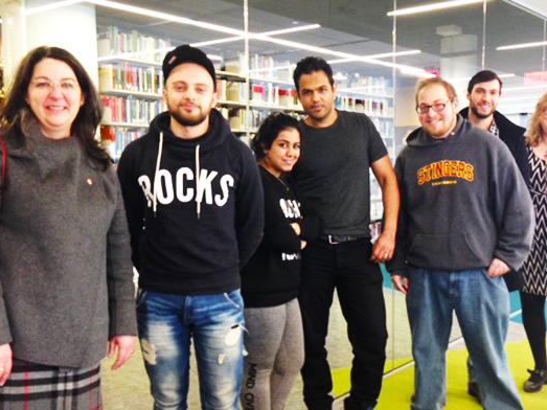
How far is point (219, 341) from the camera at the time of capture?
1850mm

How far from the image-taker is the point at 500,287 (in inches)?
91.8

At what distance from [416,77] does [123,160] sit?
102 inches

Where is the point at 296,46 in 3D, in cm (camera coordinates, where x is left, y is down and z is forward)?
(-15, -103, 359)

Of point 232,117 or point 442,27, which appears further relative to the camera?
point 442,27

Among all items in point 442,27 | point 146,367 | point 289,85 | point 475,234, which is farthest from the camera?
point 442,27

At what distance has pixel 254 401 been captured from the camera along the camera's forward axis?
2.13 metres

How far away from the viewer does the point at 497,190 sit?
7.54ft

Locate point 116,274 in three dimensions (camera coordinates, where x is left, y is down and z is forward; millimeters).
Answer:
(470, 208, 1678)

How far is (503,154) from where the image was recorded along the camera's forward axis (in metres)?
2.32

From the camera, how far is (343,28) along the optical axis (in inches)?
152

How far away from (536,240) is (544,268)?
0.16 m

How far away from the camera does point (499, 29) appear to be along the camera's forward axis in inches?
199

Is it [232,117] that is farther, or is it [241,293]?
[232,117]

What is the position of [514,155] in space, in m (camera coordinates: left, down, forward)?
(-1.22, -0.25, 2.78)

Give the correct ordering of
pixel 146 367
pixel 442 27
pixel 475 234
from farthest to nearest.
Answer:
pixel 442 27 > pixel 475 234 > pixel 146 367

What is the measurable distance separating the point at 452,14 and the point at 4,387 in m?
4.33

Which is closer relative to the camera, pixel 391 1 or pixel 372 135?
pixel 372 135

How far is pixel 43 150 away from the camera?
1.48 meters

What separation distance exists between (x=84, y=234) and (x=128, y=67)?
7.58 feet

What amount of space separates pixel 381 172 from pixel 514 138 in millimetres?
812

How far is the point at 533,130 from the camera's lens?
2.96 metres

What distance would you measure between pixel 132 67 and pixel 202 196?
6.74 feet
